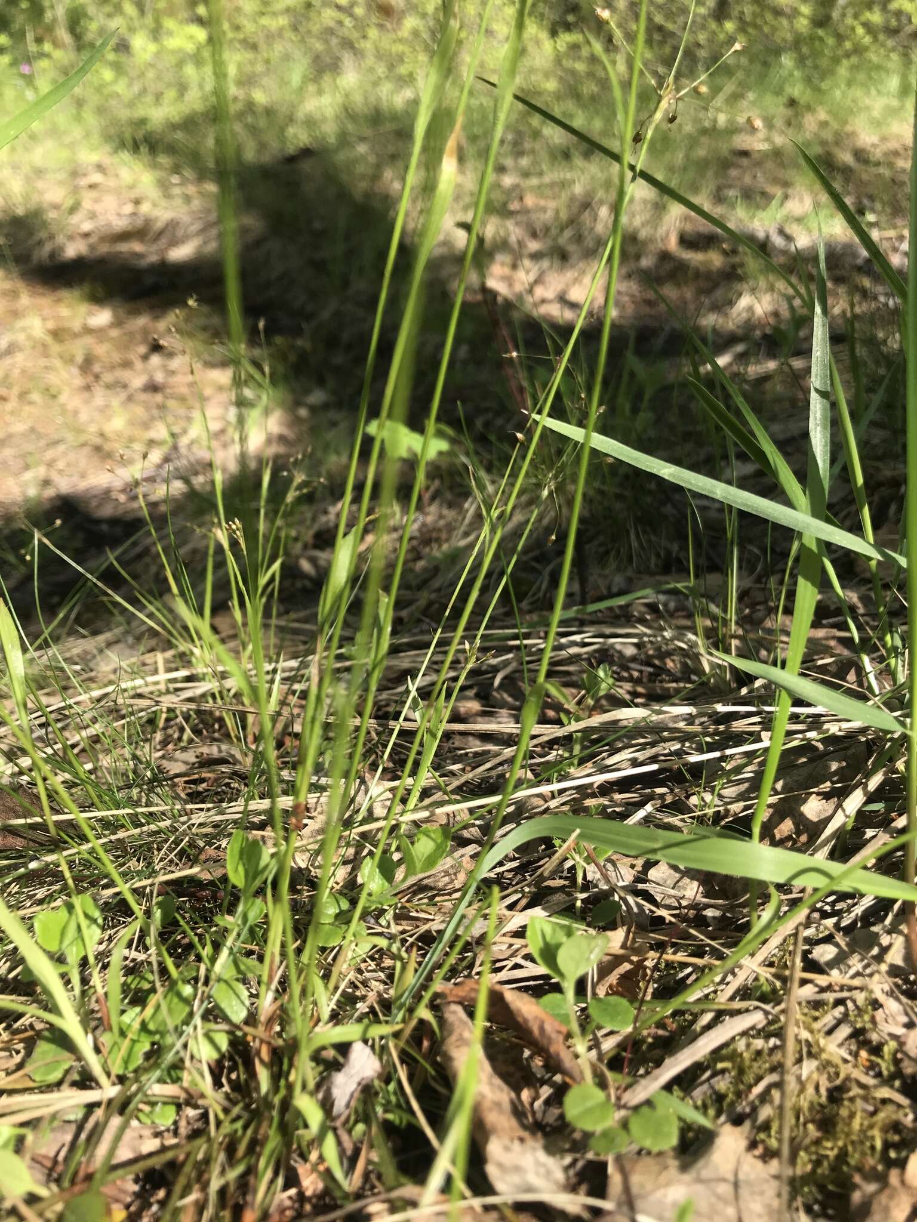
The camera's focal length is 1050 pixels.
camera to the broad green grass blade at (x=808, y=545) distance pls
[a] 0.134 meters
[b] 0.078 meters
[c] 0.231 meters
[c]
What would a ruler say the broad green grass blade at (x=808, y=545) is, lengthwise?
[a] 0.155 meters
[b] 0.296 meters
[a]
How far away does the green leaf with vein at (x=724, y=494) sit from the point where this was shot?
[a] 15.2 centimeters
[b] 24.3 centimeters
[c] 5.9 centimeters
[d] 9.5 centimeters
[b]
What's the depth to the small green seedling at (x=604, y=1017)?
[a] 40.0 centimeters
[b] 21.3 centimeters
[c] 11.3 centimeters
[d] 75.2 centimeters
[b]
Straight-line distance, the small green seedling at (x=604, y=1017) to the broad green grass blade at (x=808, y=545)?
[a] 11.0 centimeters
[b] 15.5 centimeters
[a]
